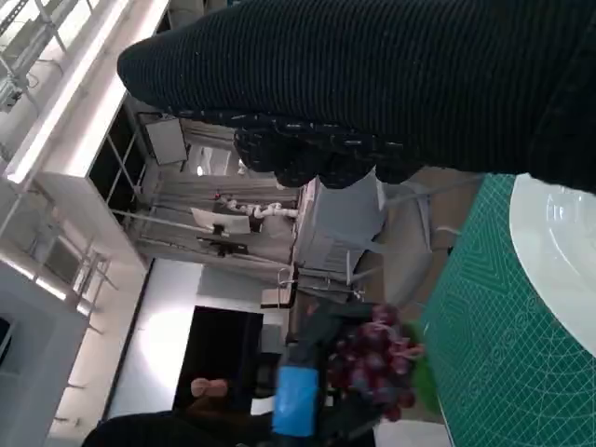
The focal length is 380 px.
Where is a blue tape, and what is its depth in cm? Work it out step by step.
Pixel: (294, 409)
Edge pixels: (274, 400), (315, 403)
Size in pixels = √((315 - 274)² + (403 - 400)²) = 41 px
Actual size ≈ 2.9 cm
Distance = focal length × actual size / size in pixels = 380 × 2.9 / 41 = 26.9 cm
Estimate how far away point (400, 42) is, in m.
0.069
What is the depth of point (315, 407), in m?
0.265
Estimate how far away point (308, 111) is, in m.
0.079
